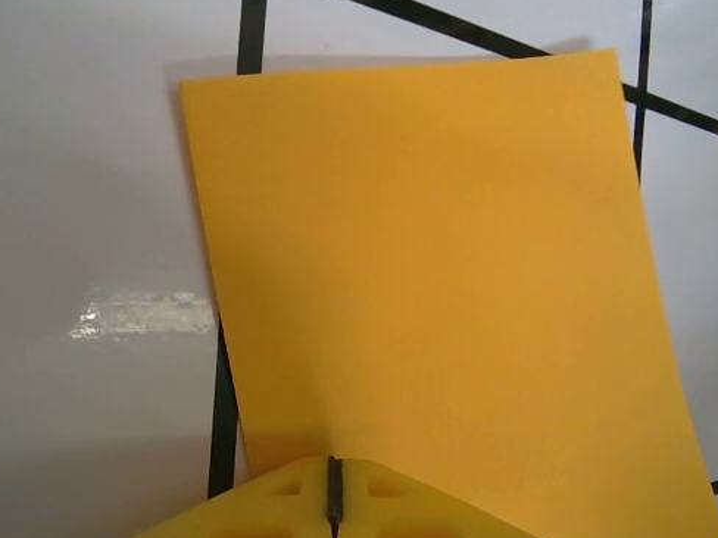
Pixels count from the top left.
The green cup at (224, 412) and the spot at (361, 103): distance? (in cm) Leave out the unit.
no green cup visible

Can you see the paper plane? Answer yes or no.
no

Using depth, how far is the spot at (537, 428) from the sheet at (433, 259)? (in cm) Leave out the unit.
4.5

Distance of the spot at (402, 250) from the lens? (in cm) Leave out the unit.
10.1

